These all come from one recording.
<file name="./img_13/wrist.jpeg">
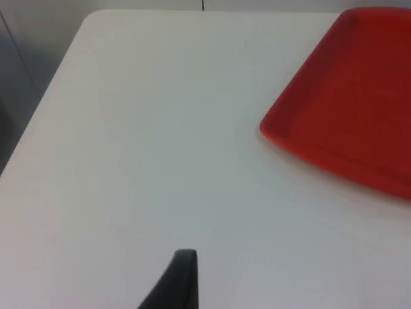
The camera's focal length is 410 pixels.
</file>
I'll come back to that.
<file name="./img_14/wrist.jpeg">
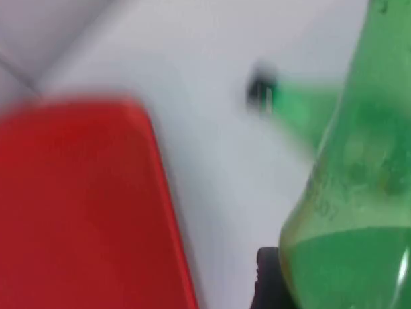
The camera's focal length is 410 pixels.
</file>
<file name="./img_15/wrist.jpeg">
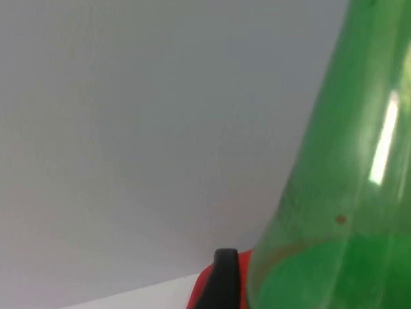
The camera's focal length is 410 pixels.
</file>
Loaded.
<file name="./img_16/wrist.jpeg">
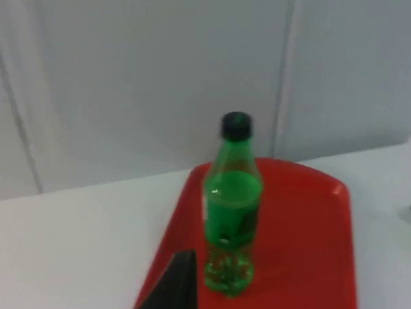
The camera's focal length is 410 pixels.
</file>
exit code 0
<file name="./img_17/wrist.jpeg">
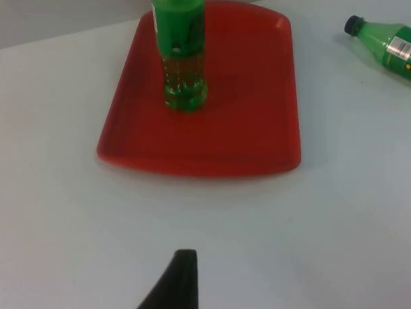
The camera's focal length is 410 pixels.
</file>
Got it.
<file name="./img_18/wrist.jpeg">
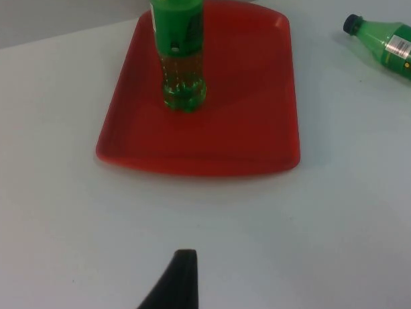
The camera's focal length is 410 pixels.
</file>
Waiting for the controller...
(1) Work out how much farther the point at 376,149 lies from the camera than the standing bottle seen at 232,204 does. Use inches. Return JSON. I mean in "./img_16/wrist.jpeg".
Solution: {"value_in": 13.7}
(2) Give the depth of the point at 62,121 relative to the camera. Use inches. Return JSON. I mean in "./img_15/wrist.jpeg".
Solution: {"value_in": 11.2}
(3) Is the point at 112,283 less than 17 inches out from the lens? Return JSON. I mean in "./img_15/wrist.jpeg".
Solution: {"value": true}
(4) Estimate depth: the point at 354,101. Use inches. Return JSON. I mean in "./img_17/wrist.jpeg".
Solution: {"value_in": 23.2}
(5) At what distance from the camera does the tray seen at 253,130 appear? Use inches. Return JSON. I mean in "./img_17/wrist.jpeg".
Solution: {"value_in": 21.7}
